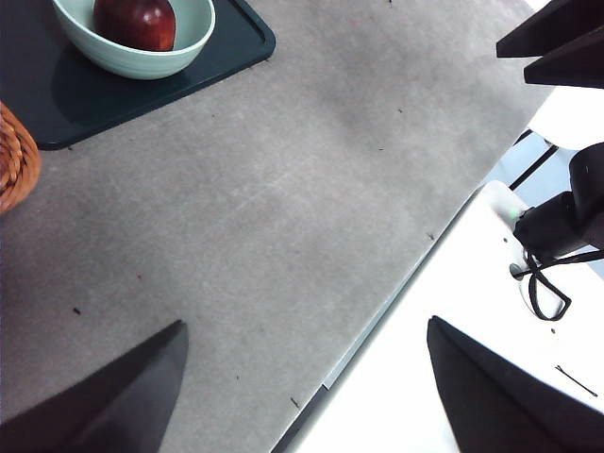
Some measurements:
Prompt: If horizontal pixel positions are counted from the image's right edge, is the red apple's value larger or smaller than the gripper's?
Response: larger

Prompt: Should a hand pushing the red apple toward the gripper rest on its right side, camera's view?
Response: no

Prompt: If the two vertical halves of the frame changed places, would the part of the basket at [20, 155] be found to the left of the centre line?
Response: no

